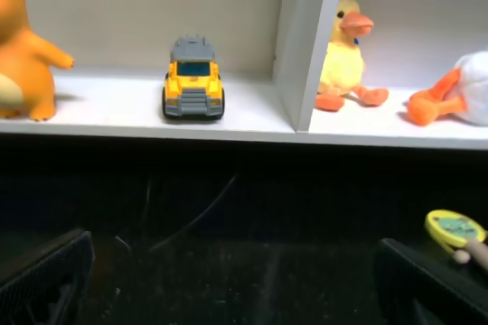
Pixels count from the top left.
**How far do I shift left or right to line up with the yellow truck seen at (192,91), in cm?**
About 3.7 cm to the left, I think.

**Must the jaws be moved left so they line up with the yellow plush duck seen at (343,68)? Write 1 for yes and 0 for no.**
0

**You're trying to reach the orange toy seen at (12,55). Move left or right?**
Left, judging by the image.

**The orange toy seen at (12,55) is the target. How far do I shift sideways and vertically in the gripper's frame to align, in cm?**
Shift 20.6 cm to the left and 4.3 cm up.

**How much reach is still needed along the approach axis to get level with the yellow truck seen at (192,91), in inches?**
8.2 in forward.

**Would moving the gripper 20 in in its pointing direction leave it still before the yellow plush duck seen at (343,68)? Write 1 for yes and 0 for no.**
0

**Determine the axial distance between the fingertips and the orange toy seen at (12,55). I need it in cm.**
Roughly 20.5 cm.

